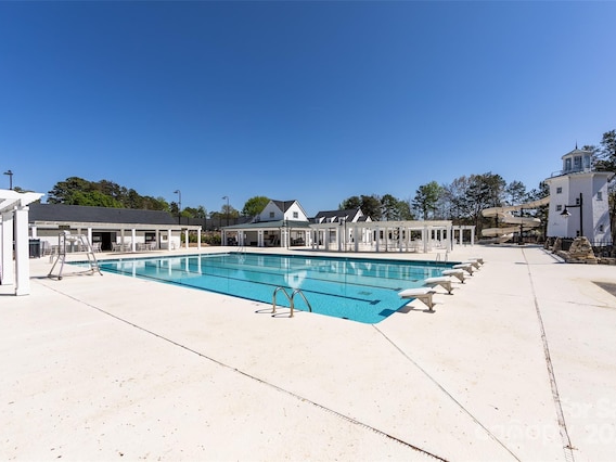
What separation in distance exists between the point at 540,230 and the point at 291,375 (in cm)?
4956

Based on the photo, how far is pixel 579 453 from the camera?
1.78 m

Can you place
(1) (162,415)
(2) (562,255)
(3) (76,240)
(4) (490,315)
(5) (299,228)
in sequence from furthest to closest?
(5) (299,228)
(2) (562,255)
(3) (76,240)
(4) (490,315)
(1) (162,415)

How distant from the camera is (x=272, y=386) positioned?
9.03 ft

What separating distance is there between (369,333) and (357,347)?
62 centimetres

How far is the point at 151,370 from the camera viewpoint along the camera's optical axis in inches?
125

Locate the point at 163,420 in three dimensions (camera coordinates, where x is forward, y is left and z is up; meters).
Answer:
(2.30, 1.18, -1.55)

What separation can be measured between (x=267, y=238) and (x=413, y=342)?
3074 cm

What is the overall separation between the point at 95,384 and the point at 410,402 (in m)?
3.13

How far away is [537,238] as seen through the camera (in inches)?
1343

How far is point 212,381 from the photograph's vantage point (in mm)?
2902

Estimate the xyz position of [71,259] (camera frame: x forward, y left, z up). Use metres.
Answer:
(16.92, 13.98, -1.72)

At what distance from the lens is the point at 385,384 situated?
8.99 feet

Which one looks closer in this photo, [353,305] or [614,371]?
[614,371]

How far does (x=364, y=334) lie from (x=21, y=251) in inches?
326

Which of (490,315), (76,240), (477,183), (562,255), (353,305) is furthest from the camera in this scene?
(477,183)

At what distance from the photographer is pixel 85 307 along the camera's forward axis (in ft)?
19.9

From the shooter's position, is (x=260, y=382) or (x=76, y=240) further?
(x=76, y=240)

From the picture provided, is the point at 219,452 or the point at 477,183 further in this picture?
the point at 477,183

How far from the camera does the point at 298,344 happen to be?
3854 millimetres

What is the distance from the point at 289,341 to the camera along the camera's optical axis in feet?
13.1

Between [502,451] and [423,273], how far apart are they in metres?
11.9

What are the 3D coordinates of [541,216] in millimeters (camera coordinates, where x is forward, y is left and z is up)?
(40362, -35910, 2215)
